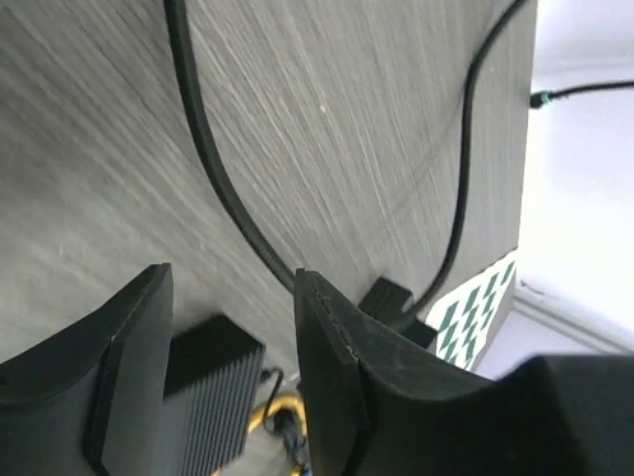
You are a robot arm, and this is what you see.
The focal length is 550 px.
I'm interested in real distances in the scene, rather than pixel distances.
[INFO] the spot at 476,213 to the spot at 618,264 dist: 29.6 centimeters
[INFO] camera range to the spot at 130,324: 9.7 centimeters
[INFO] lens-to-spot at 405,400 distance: 5.2 centimeters
